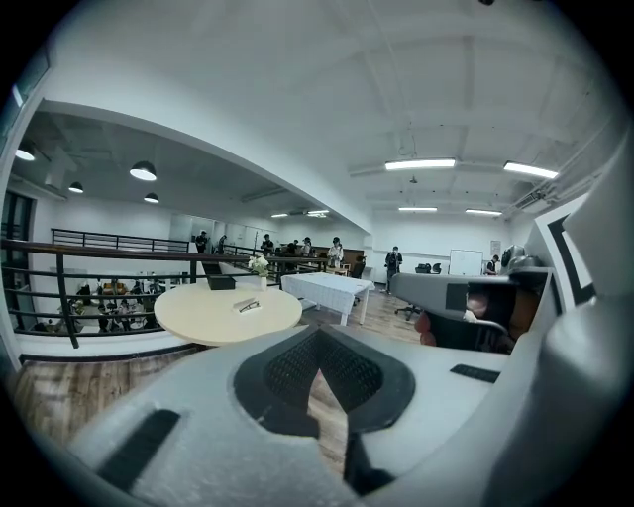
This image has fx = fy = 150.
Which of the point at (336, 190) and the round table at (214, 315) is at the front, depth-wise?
the round table at (214, 315)
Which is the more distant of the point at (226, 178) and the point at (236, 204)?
the point at (236, 204)
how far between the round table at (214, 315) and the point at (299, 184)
2.07m
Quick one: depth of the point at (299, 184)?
2.18m
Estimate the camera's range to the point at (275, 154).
1.74m
